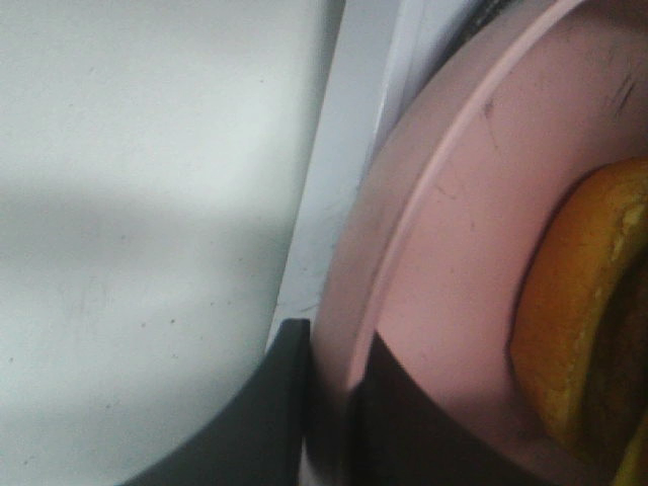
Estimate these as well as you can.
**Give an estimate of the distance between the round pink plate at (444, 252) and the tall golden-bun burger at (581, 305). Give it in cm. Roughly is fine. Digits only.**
4

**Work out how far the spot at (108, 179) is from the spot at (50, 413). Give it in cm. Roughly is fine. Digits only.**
7

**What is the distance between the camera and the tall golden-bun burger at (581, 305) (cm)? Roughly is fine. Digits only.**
13

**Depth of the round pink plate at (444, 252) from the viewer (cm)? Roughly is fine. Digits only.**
13

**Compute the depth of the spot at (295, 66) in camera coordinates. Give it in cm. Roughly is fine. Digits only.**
17

